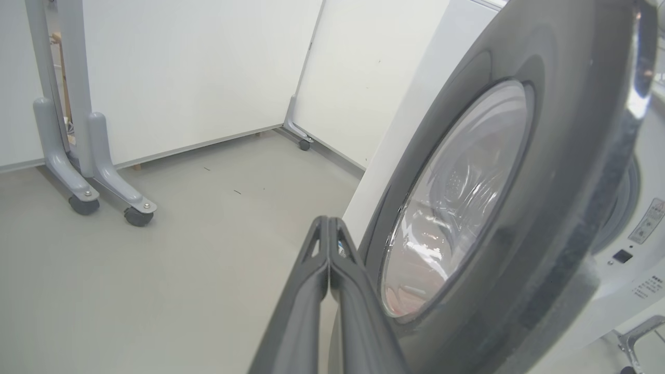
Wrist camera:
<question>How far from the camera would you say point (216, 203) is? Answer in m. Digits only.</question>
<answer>0.704</answer>
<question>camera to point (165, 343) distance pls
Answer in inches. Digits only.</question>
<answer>16.3</answer>
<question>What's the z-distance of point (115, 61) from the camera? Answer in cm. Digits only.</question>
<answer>46.1</answer>
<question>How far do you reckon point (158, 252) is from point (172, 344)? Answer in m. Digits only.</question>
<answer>0.196</answer>
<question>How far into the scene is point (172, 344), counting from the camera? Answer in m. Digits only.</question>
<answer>0.416</answer>
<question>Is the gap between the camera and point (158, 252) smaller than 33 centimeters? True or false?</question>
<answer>false</answer>
